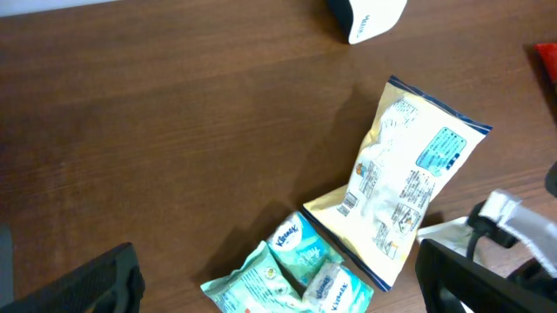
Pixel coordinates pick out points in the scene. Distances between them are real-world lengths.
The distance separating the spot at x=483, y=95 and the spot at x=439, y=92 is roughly 7.1cm.
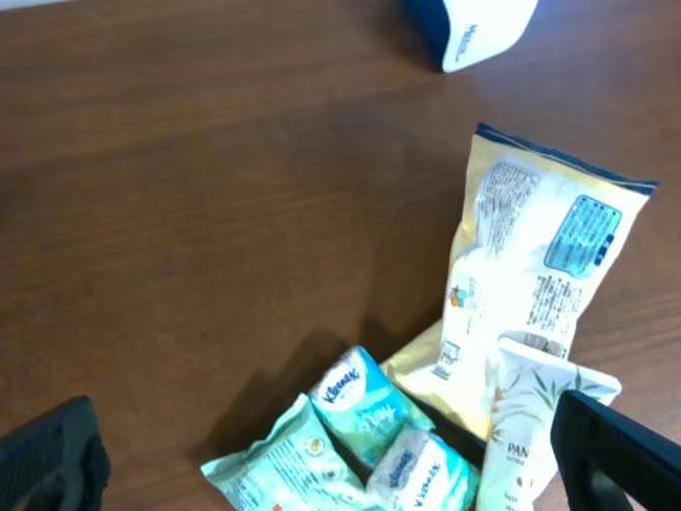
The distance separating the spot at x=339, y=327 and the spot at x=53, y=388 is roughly 20.8cm.
